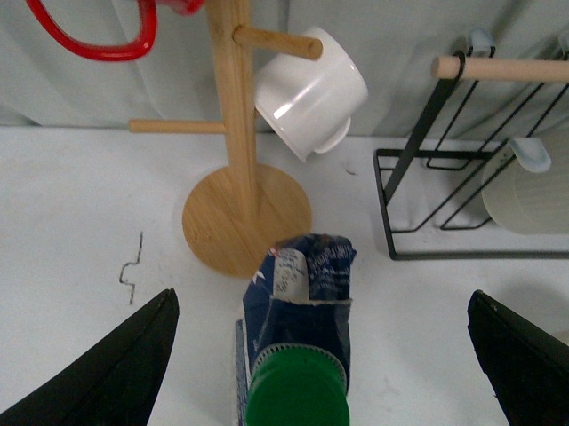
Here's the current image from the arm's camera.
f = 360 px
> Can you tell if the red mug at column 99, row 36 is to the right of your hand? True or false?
false
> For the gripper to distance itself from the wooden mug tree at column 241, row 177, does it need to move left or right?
right
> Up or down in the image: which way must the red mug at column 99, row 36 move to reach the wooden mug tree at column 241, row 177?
down
